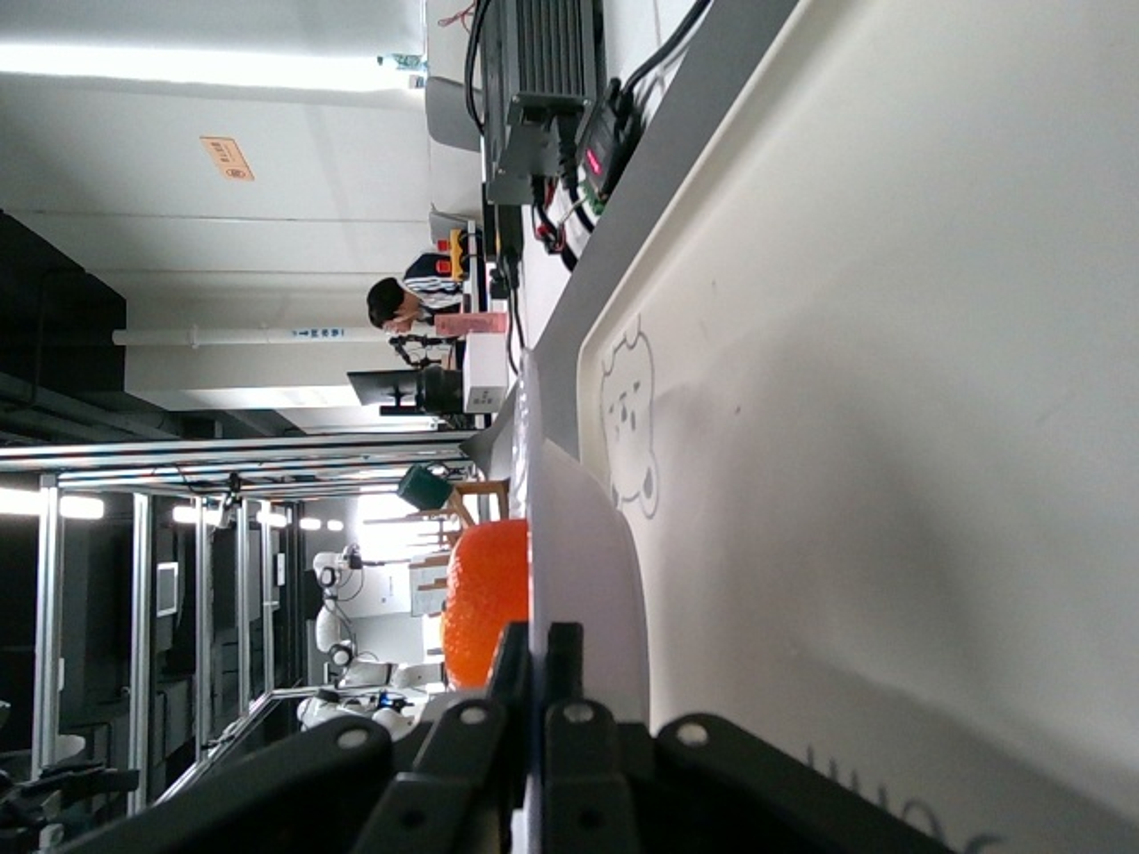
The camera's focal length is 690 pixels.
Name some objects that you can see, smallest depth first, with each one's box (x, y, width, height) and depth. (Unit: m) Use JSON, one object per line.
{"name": "white tray", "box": [578, 0, 561, 852], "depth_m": 0.164}
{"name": "orange fruit", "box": [441, 520, 88, 169], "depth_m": 0.209}
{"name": "black power adapter", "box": [578, 78, 63, 123], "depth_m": 0.368}
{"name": "green bin", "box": [397, 464, 57, 47], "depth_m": 1.132}
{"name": "white box", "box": [463, 333, 46, 80], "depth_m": 1.133}

